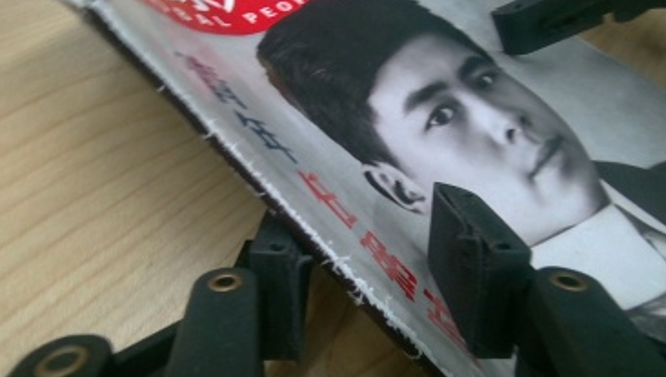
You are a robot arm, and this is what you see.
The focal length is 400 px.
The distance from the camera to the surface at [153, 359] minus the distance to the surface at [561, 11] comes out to -4.0 inches.
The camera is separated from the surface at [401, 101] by 5.9 inches.
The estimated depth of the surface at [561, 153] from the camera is 5.9 inches.
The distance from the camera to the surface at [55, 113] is 5.1 inches.
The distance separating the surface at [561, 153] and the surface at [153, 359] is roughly 6.0 inches.
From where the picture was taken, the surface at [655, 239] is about 5.2 inches away.
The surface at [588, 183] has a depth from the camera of 5.7 inches.
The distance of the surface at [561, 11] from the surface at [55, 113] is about 7.7 inches.
